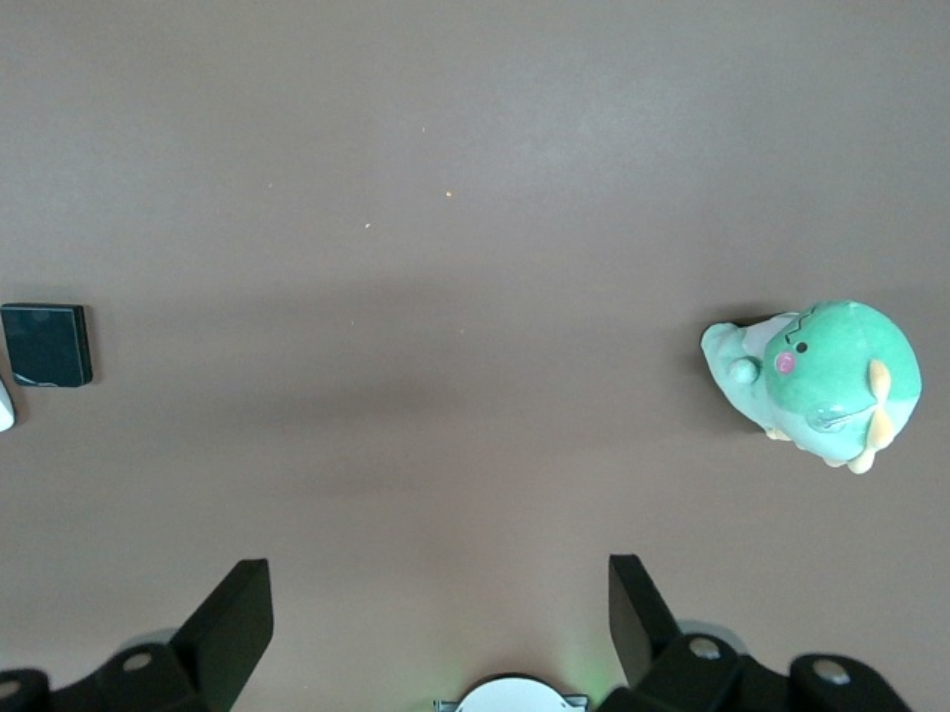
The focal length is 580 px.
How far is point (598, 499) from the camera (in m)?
0.62
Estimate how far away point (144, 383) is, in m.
0.60
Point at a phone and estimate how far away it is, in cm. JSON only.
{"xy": [46, 343], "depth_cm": 56.5}
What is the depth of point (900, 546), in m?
0.63
